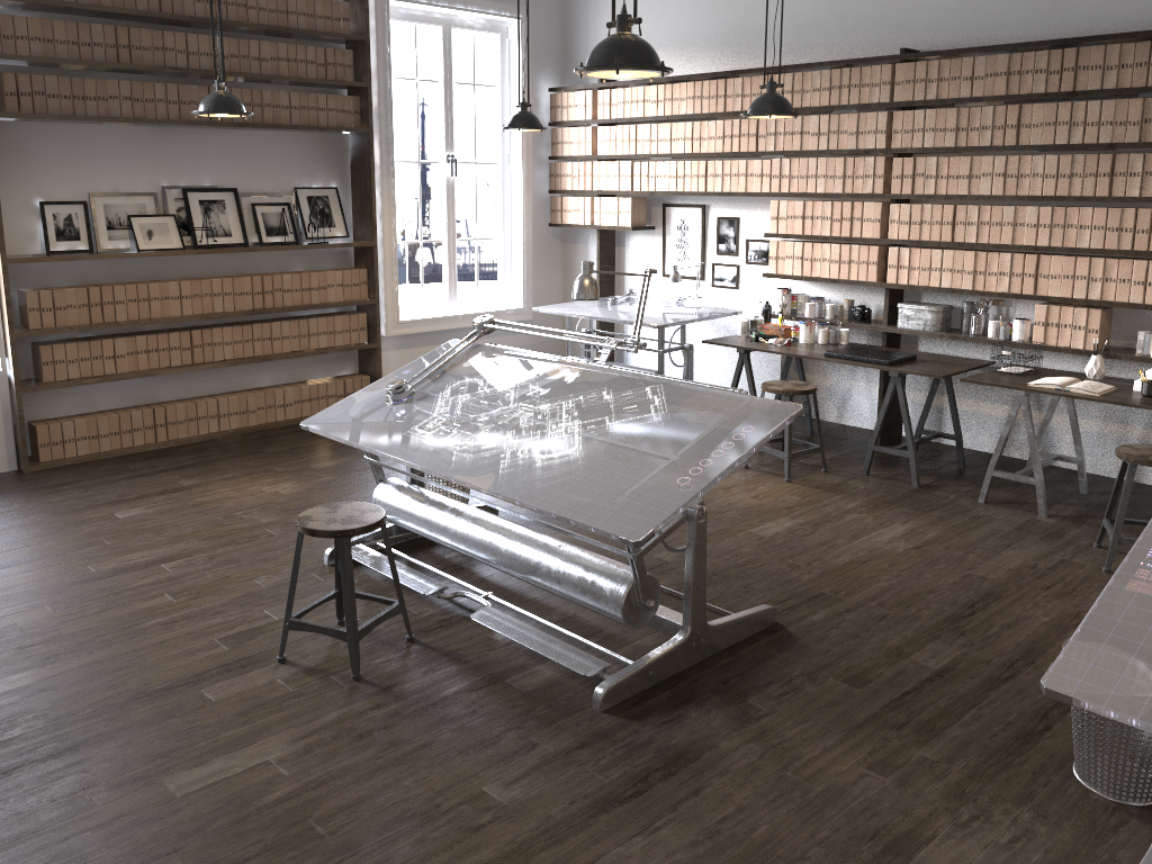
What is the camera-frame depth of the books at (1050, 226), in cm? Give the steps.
Opposite edges: (1051, 206), (1048, 246)
Actual span across the view ≈ 21.9 cm
Span in the image = √((1051 − 1048)² + (246 − 206)²) = 40 px
Focal length ≈ 1000 px
Depth = focal length × actual span / span in the image = 1000 × 21.9 / 40 = 547.5 cm
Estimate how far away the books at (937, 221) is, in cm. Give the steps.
Opposite edges: (941, 204), (939, 240)
Actual span across the view ≈ 21.7 cm
Span in the image = √((941 − 939)² + (240 − 204)²) = 36 px
Depth = focal length × actual span / span in the image = 1000 × 21.7 / 36 = 602.8 cm
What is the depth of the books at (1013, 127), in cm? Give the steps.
Opposite edges: (1013, 104), (1010, 145)
Actual span across the view ≈ 23.2 cm
Span in the image = √((1013 − 1010)² + (145 − 104)²) = 41 px
Depth = focal length × actual span / span in the image = 1000 × 23.2 / 41 = 565.9 cm
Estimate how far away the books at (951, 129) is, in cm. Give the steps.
Opposite edges: (952, 107), (949, 147)
Actual span across the view ≈ 23.5 cm
Span in the image = √((952 − 949)² + (147 − 107)²) = 40 px
Depth = focal length × actual span / span in the image = 1000 × 23.5 / 40 = 587.5 cm
